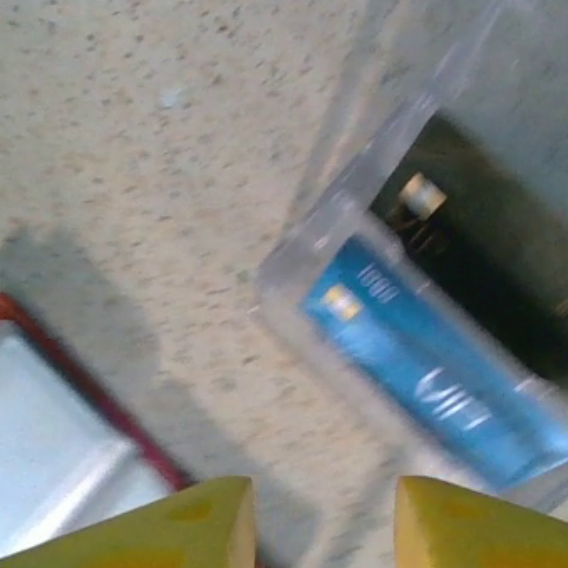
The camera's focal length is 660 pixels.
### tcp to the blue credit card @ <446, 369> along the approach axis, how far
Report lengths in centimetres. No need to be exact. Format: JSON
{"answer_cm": 9}

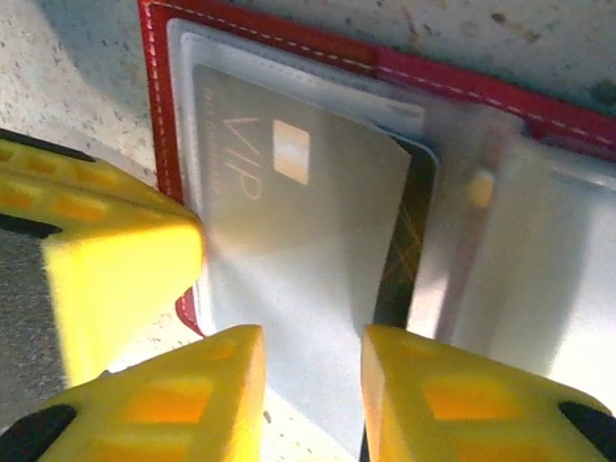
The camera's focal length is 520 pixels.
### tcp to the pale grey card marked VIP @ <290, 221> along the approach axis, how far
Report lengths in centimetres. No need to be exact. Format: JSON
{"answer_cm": 2}

